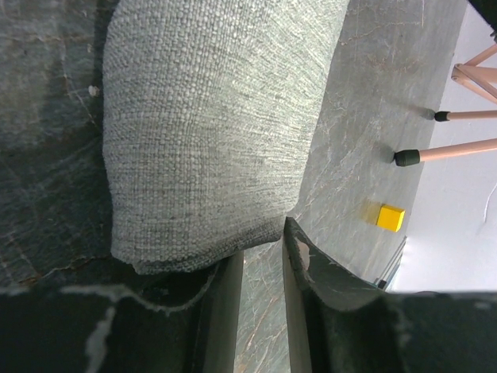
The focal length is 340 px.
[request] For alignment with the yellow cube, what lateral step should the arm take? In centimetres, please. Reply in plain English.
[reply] Relative to the jaws, the side-to-side position of the yellow cube is 15.9 cm right.
